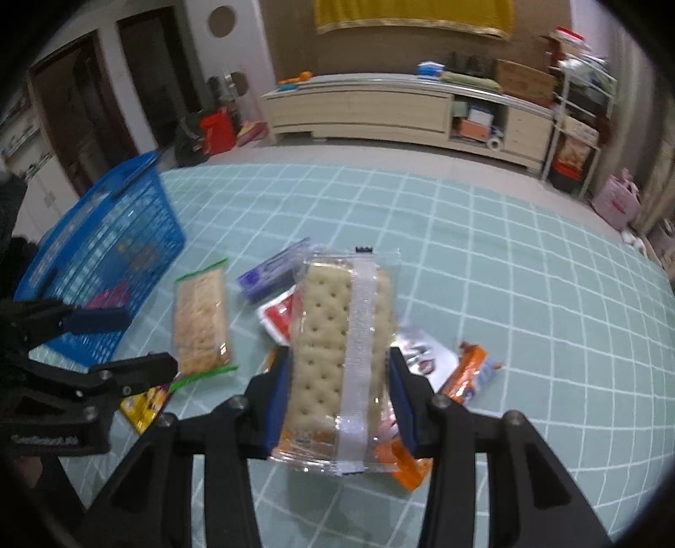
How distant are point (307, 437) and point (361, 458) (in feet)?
0.084

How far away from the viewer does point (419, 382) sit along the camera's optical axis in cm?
8.9

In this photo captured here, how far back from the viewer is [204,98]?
7.374ft

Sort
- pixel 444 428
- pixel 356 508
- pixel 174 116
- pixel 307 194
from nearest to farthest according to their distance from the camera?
pixel 444 428, pixel 356 508, pixel 307 194, pixel 174 116

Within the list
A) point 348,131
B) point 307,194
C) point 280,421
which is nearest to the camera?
point 280,421

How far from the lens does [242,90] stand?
1.470m

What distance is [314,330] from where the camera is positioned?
11.1cm

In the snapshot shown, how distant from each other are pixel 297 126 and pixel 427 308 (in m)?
1.578

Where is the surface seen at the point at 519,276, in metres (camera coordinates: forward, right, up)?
(0.205, 0.174, 0.011)

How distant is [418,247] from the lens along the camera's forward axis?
23.8cm

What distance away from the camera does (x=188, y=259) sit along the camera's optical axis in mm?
270

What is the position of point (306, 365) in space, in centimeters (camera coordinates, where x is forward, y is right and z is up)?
(10.7, -1.4, -3.3)

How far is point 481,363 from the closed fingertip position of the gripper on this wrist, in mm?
103

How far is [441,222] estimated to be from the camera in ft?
0.839

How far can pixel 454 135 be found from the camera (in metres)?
1.125

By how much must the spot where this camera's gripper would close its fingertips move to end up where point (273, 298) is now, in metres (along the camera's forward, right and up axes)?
(0.093, -0.058, 0.027)

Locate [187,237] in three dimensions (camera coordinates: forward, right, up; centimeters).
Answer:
(29.7, -19.9, 6.6)

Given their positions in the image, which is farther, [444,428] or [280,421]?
[280,421]

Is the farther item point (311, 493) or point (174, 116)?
point (174, 116)

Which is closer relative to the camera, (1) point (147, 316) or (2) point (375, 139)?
(1) point (147, 316)

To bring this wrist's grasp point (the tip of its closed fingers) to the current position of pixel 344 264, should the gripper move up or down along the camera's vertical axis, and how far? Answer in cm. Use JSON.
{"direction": "up", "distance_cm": 4.8}

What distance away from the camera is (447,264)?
223 millimetres

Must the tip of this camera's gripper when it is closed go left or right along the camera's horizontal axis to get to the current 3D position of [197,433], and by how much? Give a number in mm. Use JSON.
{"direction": "left", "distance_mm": 46}

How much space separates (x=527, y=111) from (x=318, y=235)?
1.379 metres

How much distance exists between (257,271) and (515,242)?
0.263 meters

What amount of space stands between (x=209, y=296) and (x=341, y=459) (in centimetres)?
19.3

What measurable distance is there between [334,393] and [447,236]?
205 millimetres
